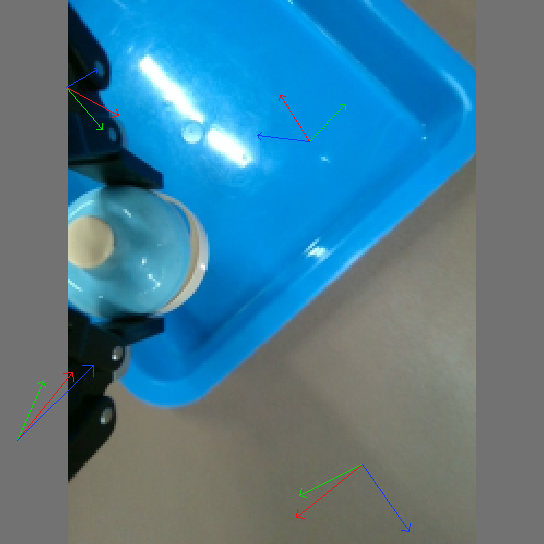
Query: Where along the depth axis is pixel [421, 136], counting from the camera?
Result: 8.1 inches
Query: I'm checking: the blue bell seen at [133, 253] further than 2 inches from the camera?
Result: yes
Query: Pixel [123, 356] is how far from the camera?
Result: 4.5 inches
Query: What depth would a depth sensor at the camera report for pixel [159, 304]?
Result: 5.5 inches
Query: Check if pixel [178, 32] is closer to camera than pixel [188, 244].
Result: no
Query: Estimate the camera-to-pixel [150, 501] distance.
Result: 8.8 inches
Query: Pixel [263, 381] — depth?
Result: 8.5 inches
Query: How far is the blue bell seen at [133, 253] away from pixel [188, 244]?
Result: 1.0 inches
